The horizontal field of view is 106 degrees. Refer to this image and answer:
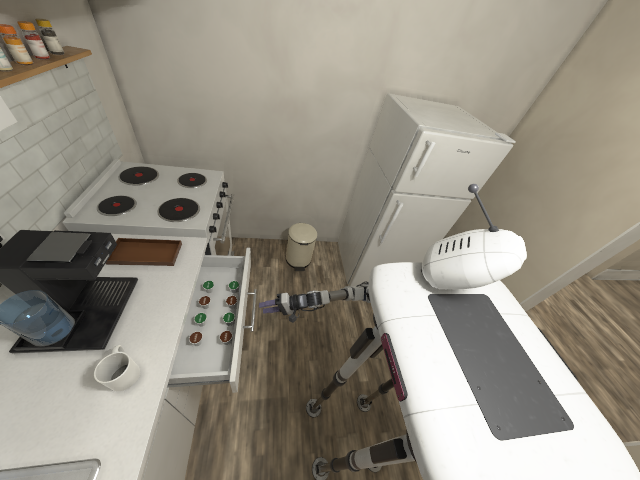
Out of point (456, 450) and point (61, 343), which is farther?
point (61, 343)

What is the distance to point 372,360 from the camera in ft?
5.93

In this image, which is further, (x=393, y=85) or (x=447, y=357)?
(x=393, y=85)

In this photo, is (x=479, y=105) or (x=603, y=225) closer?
(x=603, y=225)

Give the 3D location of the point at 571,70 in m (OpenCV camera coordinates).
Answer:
(1.614, -1.088, 1.561)

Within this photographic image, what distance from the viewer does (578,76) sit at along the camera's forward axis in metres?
1.52

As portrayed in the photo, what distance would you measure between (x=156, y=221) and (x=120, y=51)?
0.99 meters

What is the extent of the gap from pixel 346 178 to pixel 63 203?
172.3 centimetres

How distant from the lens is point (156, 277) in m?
0.98

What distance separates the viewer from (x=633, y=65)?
1291 millimetres

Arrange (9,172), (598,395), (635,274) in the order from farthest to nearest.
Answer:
(635,274) → (598,395) → (9,172)

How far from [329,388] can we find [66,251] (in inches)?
43.92

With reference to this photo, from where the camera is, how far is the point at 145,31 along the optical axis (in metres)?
1.28

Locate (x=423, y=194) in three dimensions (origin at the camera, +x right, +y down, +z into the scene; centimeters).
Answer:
(62.9, -27.6, 147.8)

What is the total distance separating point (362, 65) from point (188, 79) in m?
1.05

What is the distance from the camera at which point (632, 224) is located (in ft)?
4.16

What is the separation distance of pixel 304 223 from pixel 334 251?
20.59 inches

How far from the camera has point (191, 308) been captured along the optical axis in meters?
1.06

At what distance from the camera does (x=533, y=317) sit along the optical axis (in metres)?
2.38

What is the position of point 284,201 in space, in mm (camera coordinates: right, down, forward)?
(-316, -343, 2166)

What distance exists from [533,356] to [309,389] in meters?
1.39

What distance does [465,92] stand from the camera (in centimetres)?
167.7

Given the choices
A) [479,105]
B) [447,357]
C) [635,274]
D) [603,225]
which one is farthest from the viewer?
[635,274]
